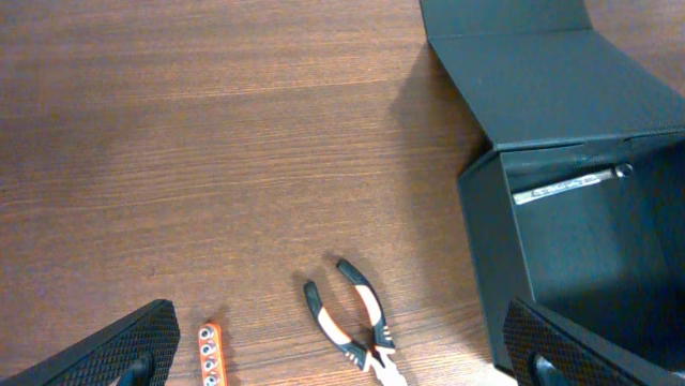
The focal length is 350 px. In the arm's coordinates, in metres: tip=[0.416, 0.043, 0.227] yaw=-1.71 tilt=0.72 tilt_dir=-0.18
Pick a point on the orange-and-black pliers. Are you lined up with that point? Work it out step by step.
Orange-and-black pliers: at (367, 357)
Spot straight below the gripper: (332, 295)
Gap right in the picture: about 0.030 m
Gap up in the picture: about -0.050 m
Picture right, in the arm's axes = (cos(yaw), sin(yaw)) = (cos(-1.71), sin(-1.71)) = (-0.139, -0.990)
Picture up, in the arm's axes = (-sin(yaw), cos(yaw)) = (0.990, -0.139)
Move = gap right * picture right + gap up * picture up = 0.030 * (-0.139, -0.990) + (-0.050) * (0.990, -0.139) = (-0.054, -0.023) m
New position = tip + move = (0.416, 0.043) + (-0.054, -0.023) = (0.362, 0.020) m
Length of the move = sqrt((-0.054)^2 + (-0.023)^2) = 0.059 m
Lined up (within 0.02 m)? 0.059 >= 0.02, so no
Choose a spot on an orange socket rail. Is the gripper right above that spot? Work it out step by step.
Orange socket rail: at (212, 362)
Spot straight below the gripper: (332, 295)
Gap right in the picture: about -0.100 m
Gap up in the picture: about -0.055 m
Picture right, in the arm's axes = (cos(yaw), sin(yaw)) = (cos(-1.71), sin(-1.71)) = (-0.139, -0.990)
Picture up, in the arm's axes = (-sin(yaw), cos(yaw)) = (0.990, -0.139)
Move = gap right * picture right + gap up * picture up = -0.100 * (-0.139, -0.990) + (-0.055) * (0.990, -0.139) = (-0.041, 0.107) m
New position = tip + move = (0.416, 0.043) + (-0.041, 0.107) = (0.375, 0.150) m
Length of the move = sqrt((-0.041)^2 + 0.107^2) = 0.115 m
Lined up (within 0.02 m)? 0.115 >= 0.02, so no
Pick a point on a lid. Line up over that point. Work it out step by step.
Lid: at (554, 90)
Spot straight below the gripper: (332, 295)
Gap right in the picture: about 0.210 m
Gap up in the picture: about 0.191 m
Picture right, in the arm's axes = (cos(yaw), sin(yaw)) = (cos(-1.71), sin(-1.71)) = (-0.139, -0.990)
Picture up, in the arm's axes = (-sin(yaw), cos(yaw)) = (0.990, -0.139)
Move = gap right * picture right + gap up * picture up = 0.210 * (-0.139, -0.990) + 0.191 * (0.990, -0.139) = (0.160, -0.234) m
New position = tip + move = (0.416, 0.043) + (0.160, -0.234) = (0.576, -0.191) m
Length of the move = sqrt(0.160^2 + (-0.234)^2) = 0.283 m
Lined up to begin with (within 0.02 m)? 0.283 >= 0.02, so no
